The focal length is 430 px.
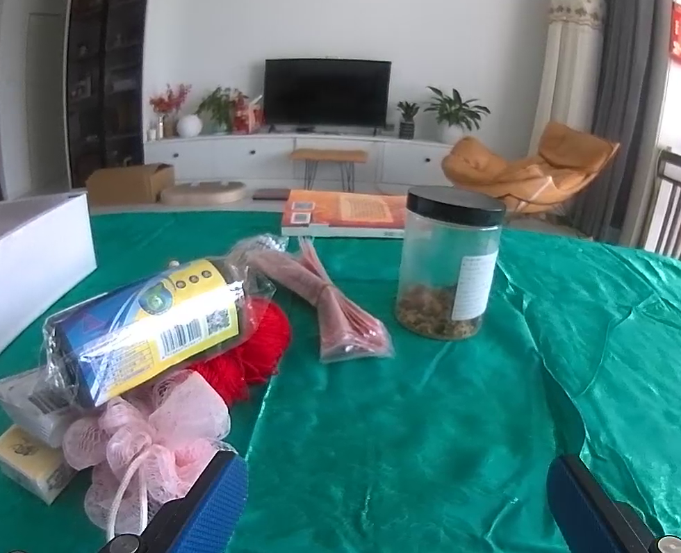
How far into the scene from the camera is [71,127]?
114.71 inches

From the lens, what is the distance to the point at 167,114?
9.509 feet

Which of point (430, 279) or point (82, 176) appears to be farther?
point (82, 176)

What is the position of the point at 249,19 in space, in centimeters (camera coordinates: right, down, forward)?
(-69.2, -185.3, 264.0)

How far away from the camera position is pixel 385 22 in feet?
8.476

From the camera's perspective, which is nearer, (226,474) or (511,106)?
(226,474)

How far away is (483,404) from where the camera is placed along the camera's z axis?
28.0cm

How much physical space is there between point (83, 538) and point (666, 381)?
1.524 ft

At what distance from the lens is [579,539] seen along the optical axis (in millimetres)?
72

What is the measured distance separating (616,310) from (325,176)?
2576 mm

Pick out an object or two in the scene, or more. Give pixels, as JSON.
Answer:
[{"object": "clear jar", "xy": [448, 269]}]

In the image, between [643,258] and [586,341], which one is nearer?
[586,341]

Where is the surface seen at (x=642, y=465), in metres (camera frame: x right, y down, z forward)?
(0.202, 0.122, 0.215)

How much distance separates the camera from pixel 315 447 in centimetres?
24.6

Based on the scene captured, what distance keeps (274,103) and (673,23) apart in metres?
2.606

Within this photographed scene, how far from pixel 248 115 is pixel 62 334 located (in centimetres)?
293.4

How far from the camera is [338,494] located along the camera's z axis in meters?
0.212

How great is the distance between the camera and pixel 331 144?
9.207 ft
